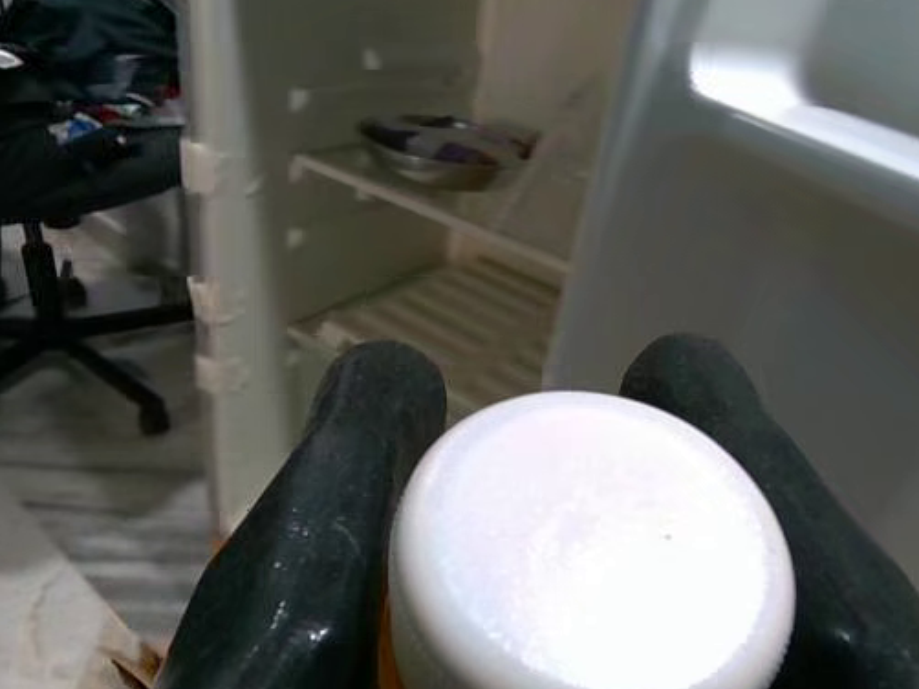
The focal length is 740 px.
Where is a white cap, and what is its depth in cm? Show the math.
Position in the image: (590, 570)
Endpoints: (390, 598), (793, 598)
Size in the image = 793 - 390 = 403 px
Physical size ≈ 3.1 cm
Depth = focal length * physical size / size in the image = 740 * 3.1 / 403 = 5.7 cm
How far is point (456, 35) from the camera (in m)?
0.758
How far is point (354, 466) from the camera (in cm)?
6.8
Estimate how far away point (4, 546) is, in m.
1.034
